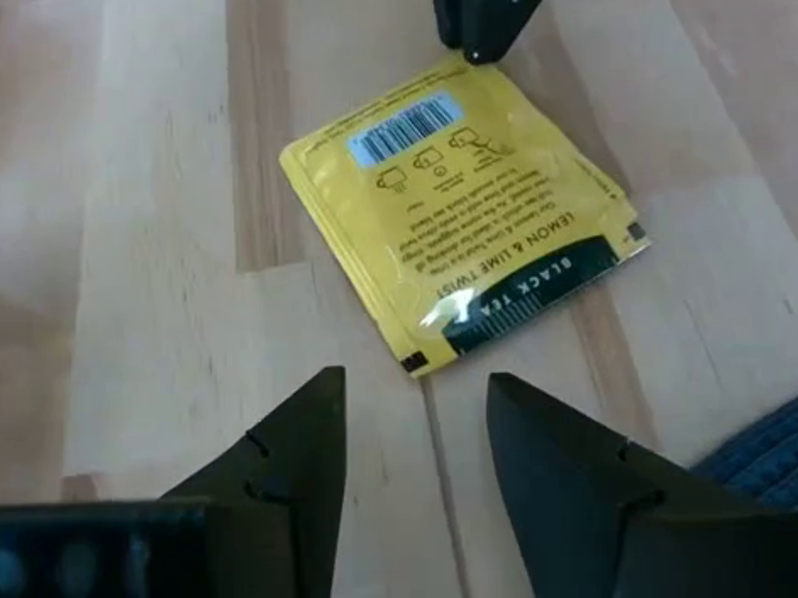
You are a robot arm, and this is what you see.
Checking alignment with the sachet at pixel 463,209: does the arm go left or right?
right
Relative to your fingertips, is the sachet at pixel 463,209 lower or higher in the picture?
higher
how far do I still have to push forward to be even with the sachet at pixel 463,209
34 millimeters
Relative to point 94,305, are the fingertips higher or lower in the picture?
lower
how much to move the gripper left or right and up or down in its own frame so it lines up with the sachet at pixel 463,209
right by 11 millimeters, up by 31 millimeters
